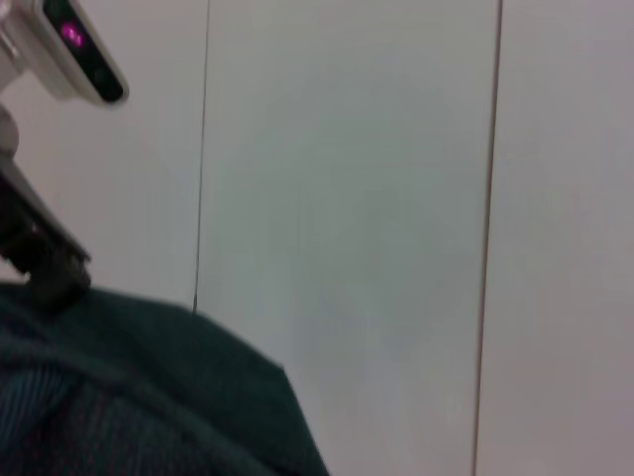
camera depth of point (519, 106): 44cm
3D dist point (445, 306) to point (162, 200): 41cm
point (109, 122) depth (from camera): 84cm
